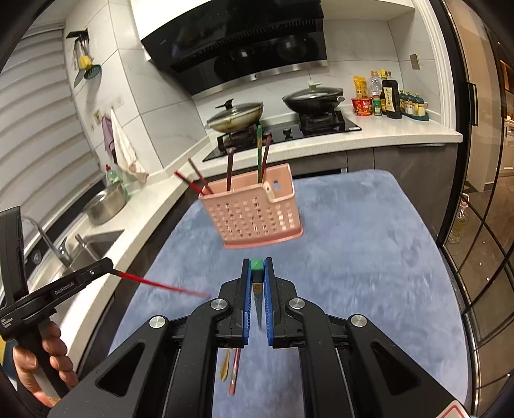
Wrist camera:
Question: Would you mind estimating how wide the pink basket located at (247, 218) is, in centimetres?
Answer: Approximately 18 cm.

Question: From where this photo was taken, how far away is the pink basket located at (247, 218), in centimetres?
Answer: That's 40 cm.

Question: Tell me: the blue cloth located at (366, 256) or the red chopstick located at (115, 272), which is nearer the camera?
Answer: The red chopstick, by the look of it.

